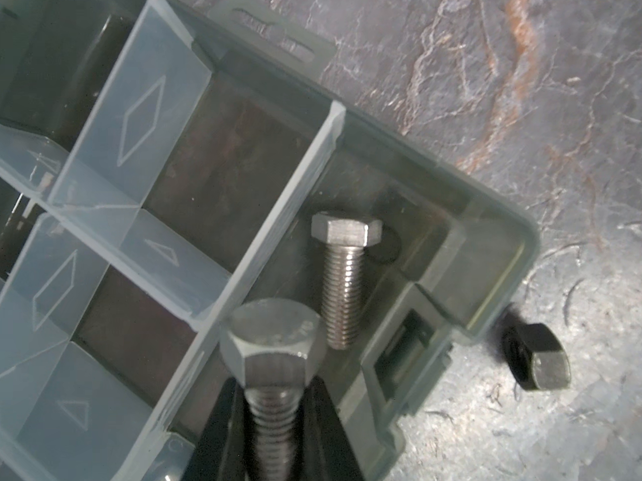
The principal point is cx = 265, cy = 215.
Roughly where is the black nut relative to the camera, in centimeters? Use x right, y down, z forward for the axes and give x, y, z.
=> (9.1, 4.8, 11.5)
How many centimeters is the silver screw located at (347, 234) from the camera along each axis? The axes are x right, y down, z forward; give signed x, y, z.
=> (2.7, 0.9, 12.1)
